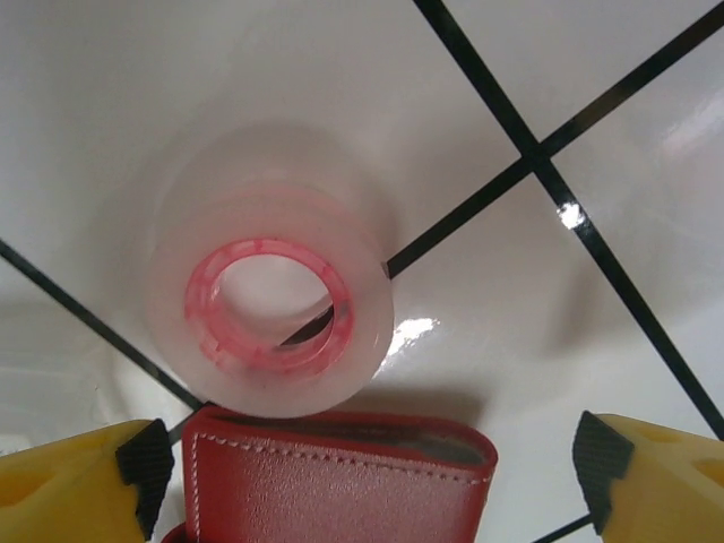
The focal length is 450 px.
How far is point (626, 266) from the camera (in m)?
0.098
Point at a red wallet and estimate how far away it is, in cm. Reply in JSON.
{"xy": [317, 498], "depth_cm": 10.8}
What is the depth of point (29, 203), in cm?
9.3
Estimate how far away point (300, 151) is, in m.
0.089
